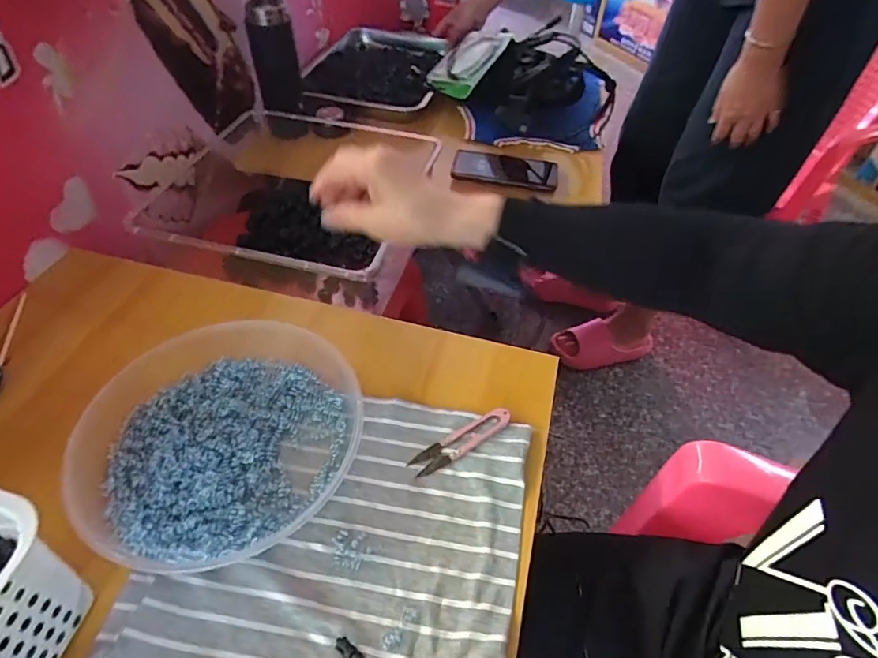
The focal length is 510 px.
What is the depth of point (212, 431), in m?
0.408
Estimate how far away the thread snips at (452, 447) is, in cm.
45.2
